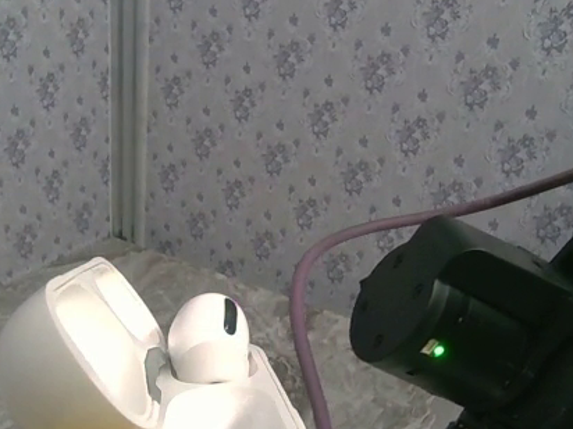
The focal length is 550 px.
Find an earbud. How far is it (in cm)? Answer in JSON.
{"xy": [207, 339], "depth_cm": 9.1}
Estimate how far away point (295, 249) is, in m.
0.79
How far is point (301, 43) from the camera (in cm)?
68.2
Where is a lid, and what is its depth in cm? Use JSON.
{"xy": [75, 357], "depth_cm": 5.7}
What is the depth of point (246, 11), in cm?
70.2
